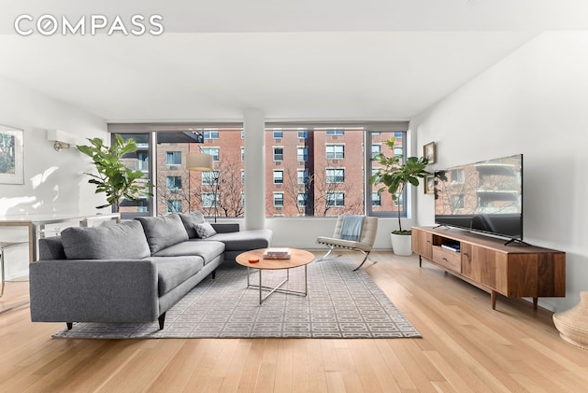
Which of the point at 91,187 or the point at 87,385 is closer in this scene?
the point at 87,385

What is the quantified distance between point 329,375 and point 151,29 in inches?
109

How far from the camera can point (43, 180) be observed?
4164mm

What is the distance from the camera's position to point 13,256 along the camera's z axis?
367 centimetres

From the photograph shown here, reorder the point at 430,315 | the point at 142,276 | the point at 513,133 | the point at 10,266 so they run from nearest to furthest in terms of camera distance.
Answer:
the point at 142,276 → the point at 430,315 → the point at 513,133 → the point at 10,266

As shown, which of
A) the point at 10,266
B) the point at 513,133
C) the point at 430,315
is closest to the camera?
the point at 430,315

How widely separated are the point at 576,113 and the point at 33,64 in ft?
18.5

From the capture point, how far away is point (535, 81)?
2675mm

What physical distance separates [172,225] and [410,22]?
3.52 metres

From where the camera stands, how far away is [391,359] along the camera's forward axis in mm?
1784

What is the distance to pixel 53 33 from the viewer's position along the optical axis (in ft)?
7.20

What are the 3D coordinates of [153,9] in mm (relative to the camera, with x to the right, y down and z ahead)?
(-968, -1292, 1850)

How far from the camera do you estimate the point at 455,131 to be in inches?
158

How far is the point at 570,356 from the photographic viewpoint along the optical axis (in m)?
1.81

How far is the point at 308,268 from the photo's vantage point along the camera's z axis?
4.02 meters

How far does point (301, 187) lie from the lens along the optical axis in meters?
5.60

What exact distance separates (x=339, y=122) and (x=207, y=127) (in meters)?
2.71

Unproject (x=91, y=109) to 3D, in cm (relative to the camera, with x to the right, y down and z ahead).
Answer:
(-369, -158, 487)

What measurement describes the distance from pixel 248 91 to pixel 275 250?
7.91ft

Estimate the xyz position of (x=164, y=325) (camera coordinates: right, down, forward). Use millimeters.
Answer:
(-1101, 1102, 2282)

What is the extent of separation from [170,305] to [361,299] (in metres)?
1.85

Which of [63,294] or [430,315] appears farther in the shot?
[430,315]

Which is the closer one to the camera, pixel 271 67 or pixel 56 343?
pixel 56 343
